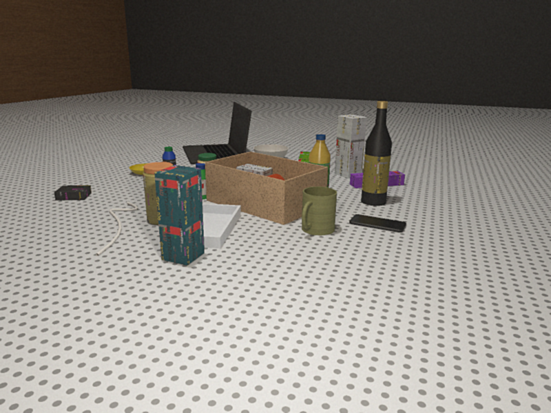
**Question:** Next, the distance between the laptop @ x=234, y=138 and the bottle @ x=377, y=160. Spell it out.
**Answer:** Eight hundred seventy-four millimetres.

**Question:** What's the camera depth reading for the bottle @ x=377, y=160? Spell it out.
**Answer:** One thousand two hundred seventy-seven millimetres.

**Question:** Work out how far the surface at x=306, y=217 is from the surface at x=186, y=227. Spell it out.
**Answer:** Three hundred twenty-five millimetres.

**Question:** Depth-wise, how much farther is the laptop @ x=234, y=138 than the box @ x=180, y=213? Spell it out.
**Answer:** One thousand eighty-four millimetres.

**Question:** depth from camera for the surface at x=186, y=227
Spell it out.
**Answer:** Nine hundred fourteen millimetres.

